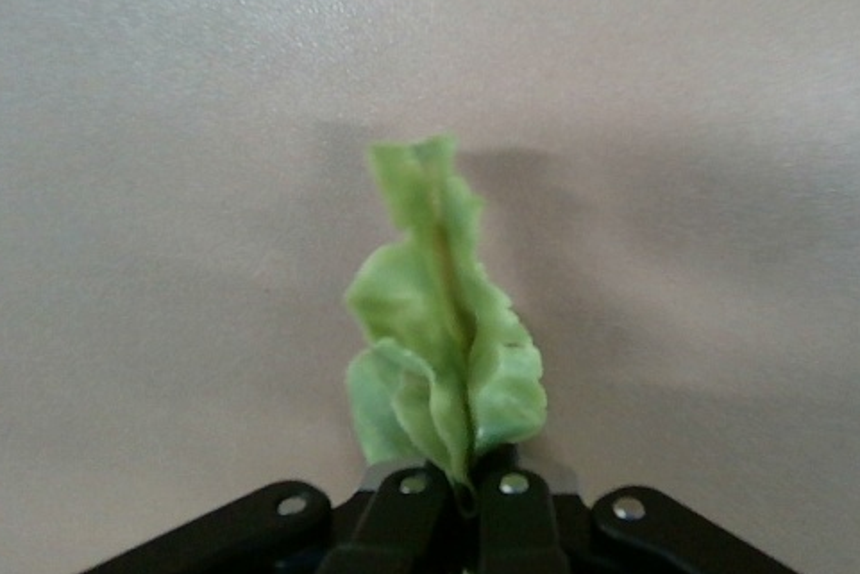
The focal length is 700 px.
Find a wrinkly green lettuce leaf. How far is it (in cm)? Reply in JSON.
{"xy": [433, 326], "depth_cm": 14.1}
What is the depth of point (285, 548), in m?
0.103
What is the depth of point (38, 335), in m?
0.183
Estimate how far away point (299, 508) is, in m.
0.108
